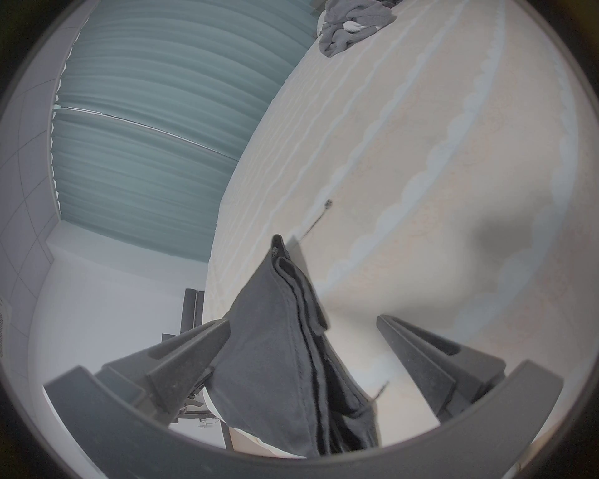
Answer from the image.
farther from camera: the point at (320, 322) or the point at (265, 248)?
point at (265, 248)

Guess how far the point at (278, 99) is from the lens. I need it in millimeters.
652

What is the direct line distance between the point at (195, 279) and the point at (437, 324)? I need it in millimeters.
2509

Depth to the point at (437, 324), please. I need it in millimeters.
62

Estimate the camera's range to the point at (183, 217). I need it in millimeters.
1638

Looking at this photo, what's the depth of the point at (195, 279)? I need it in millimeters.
1993

